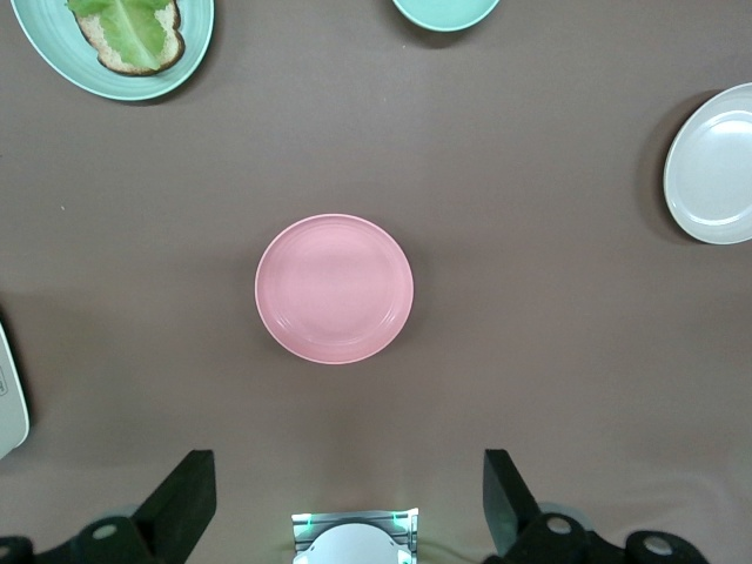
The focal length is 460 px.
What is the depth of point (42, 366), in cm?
59.7
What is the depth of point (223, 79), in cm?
51.5
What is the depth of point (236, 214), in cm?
56.0
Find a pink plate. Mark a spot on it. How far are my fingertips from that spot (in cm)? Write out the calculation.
Where the fingertips would meet: pixel (351, 459), depth: about 16.4 cm
Pink plate: pixel (333, 275), depth: about 58.8 cm
Ahead = object depth - fingertip depth = 58.8 - 16.4 = 42.4 cm
Right of the fingertips: about -5.0 cm
Down from the fingertips: about -7.7 cm
Distance = sqrt(ahead^2 + right^2 + down^2) = sqrt(42.4^2 + (-5.0)^2 + (-7.7)^2) = 43.4 cm
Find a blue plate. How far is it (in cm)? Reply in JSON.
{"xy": [48, 22], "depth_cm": 47.9}
